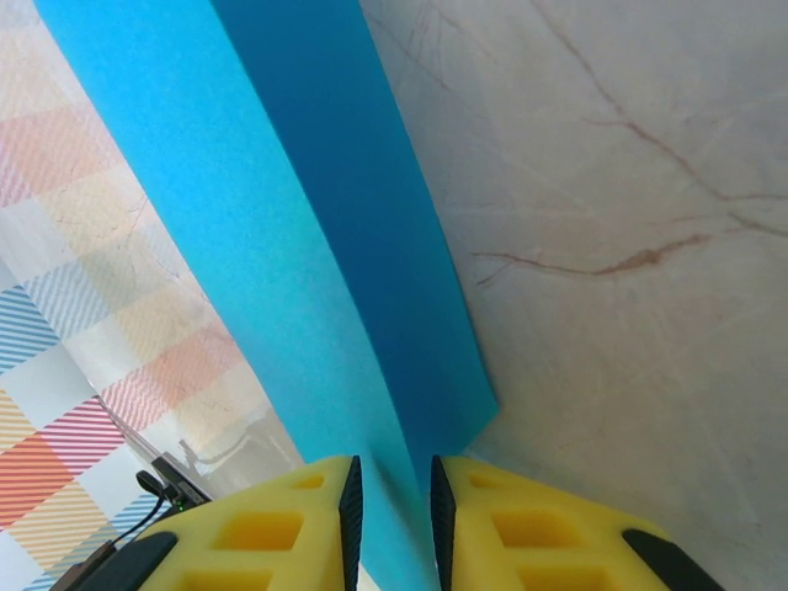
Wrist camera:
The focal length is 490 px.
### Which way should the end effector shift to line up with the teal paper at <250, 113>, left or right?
Left

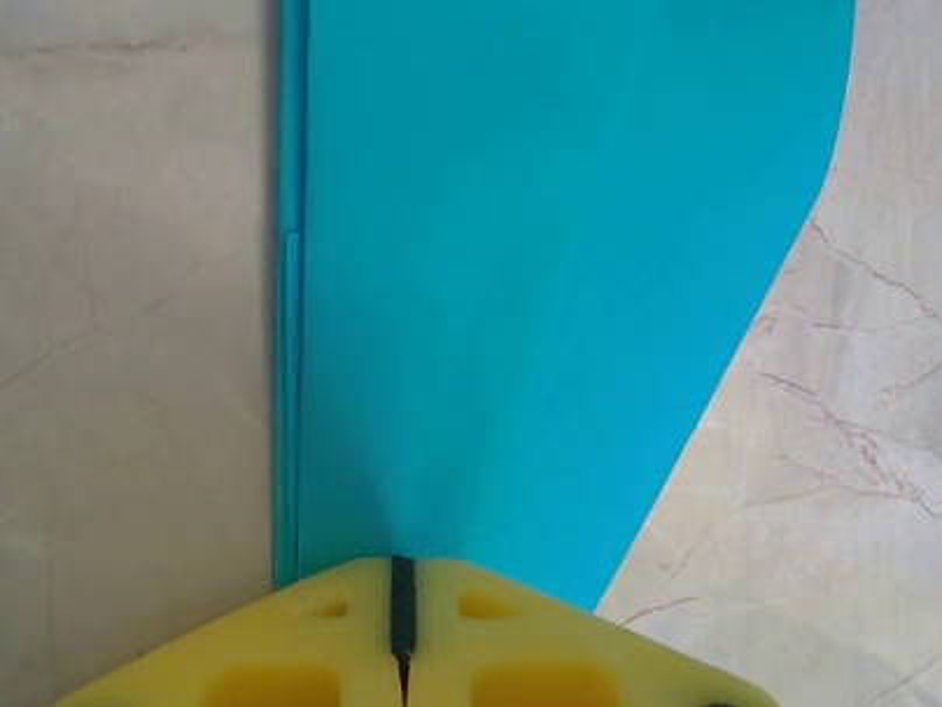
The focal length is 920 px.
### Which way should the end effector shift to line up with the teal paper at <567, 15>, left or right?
Right

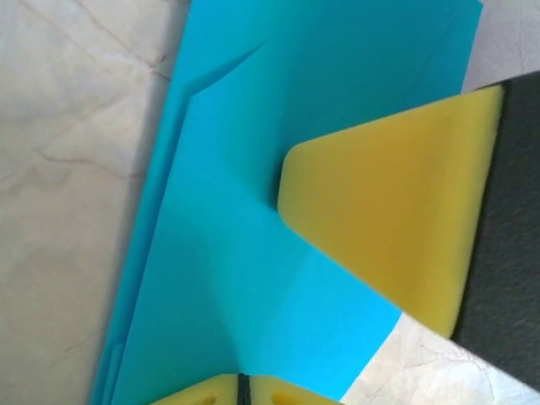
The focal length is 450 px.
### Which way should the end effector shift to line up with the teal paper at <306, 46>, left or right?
Right

